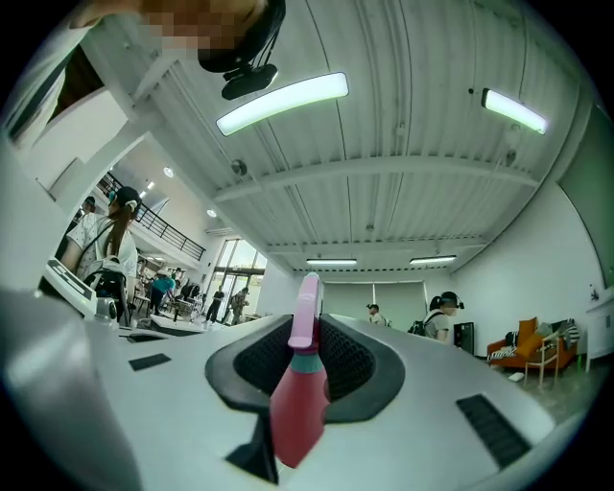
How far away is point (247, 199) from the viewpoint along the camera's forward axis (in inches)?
94.77

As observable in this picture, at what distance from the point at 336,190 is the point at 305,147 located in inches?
30.21

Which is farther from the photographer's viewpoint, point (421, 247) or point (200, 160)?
point (421, 247)

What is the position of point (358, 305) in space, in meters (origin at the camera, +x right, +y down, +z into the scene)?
(1.665, 1.992, 4.385)

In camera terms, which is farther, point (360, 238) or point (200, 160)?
point (360, 238)

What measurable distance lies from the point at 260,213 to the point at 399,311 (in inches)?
194.44

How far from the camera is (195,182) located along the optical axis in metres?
1.82

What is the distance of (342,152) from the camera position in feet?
4.96

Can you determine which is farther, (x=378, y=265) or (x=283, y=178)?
(x=378, y=265)

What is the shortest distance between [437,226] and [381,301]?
2.98m

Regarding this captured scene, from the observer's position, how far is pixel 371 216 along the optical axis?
238.9 centimetres

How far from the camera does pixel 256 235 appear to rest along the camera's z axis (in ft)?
10.75

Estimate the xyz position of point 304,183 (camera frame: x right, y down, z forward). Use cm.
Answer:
(-4.0, -88.5, 200.1)

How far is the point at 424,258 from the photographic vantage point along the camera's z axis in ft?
8.91

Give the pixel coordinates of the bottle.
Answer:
(295,404)

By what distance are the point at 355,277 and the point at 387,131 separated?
4294 millimetres

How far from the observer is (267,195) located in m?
2.26

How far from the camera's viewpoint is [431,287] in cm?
380.6
